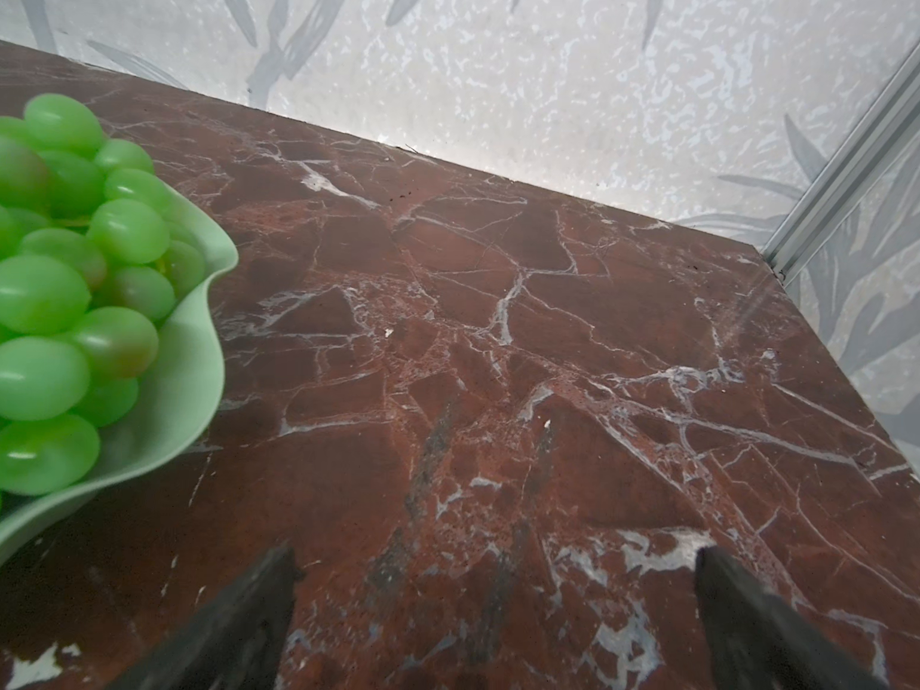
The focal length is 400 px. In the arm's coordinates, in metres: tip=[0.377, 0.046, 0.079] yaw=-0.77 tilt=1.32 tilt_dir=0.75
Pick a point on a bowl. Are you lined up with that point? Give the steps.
Bowl: pixel (190, 370)
Going straight down, the gripper lands at: (442, 648)
Error right in the image ≈ -0.090 m
Error up in the image ≈ 0.050 m
Image right, in the arm's axes = (cos(yaw), sin(yaw)) = (cos(-0.77), sin(-0.77)) = (0.718, -0.696)
Image up, in the arm's axes = (-sin(yaw), cos(yaw)) = (0.696, 0.718)
Move = error right * image right + error up * image up = -0.090 * (0.718, -0.696) + 0.050 * (0.696, 0.718) = (-0.030, 0.099) m
New position = tip + move = (0.377, 0.046) + (-0.030, 0.099) = (0.347, 0.145) m
Distance to move = sqrt((-0.030)^2 + 0.099^2) = 0.103 m
Lined up (within 0.02 m)? 0.103 >= 0.02, so no
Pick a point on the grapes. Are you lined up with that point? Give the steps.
Grapes: pixel (36, 295)
Going straight down, the gripper lands at: (442, 648)
Error right in the image ≈ -0.114 m
Error up in the image ≈ 0.043 m
Image right, in the arm's axes = (cos(yaw), sin(yaw)) = (cos(-0.77), sin(-0.77)) = (0.718, -0.696)
Image up, in the arm's axes = (-sin(yaw), cos(yaw)) = (0.696, 0.718)
Move = error right * image right + error up * image up = -0.114 * (0.718, -0.696) + 0.043 * (0.696, 0.718) = (-0.052, 0.110) m
New position = tip + move = (0.377, 0.046) + (-0.052, 0.110) = (0.325, 0.156) m
Distance to move = sqrt((-0.052)^2 + 0.110^2) = 0.122 m
Lined up (within 0.02 m)? 0.122 >= 0.02, so no
